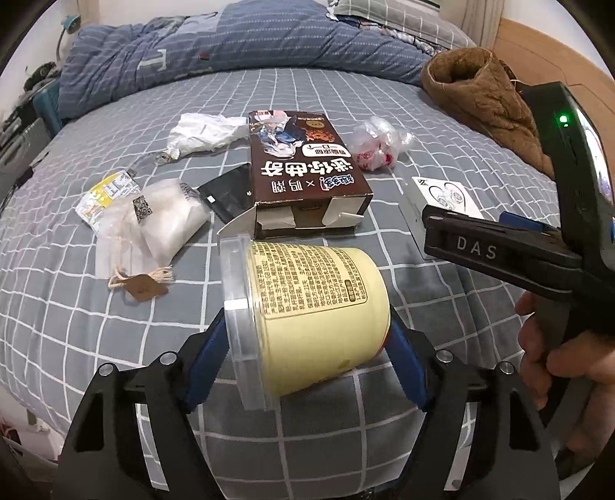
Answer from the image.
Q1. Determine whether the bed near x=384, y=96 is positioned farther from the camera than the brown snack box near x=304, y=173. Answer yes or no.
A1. yes

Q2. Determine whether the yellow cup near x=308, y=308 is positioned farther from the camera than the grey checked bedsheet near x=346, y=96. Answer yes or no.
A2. no

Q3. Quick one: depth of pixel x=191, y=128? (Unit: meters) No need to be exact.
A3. The depth is 0.25 meters.

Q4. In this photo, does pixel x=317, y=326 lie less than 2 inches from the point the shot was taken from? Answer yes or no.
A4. no

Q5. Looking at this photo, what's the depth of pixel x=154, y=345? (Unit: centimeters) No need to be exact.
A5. About 13 centimeters.

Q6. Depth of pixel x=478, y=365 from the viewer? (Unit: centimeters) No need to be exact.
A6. Close to 14 centimeters.

